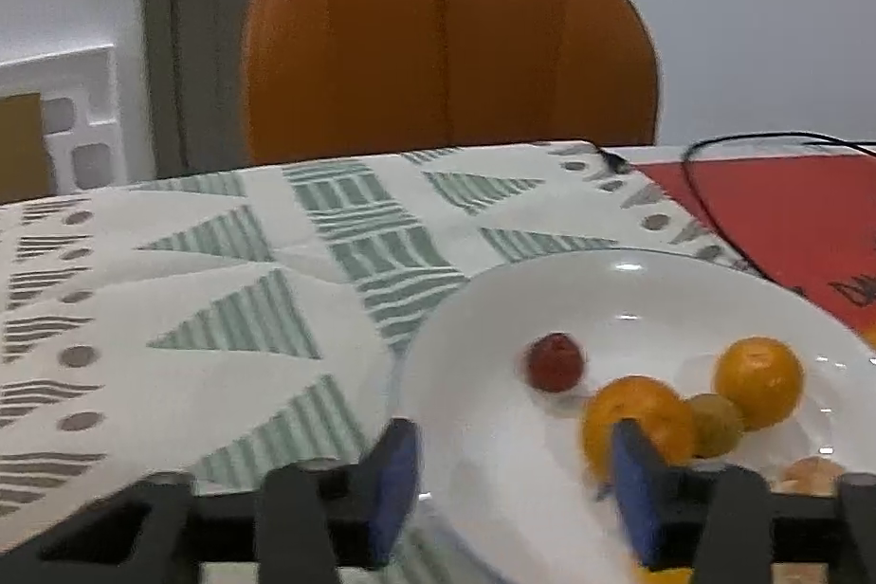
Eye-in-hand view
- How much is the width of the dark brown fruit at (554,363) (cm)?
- 2.4 cm.
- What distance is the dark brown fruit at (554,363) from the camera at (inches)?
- 11.1 in.
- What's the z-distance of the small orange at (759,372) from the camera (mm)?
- 268 mm.
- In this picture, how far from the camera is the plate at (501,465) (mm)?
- 250 mm.
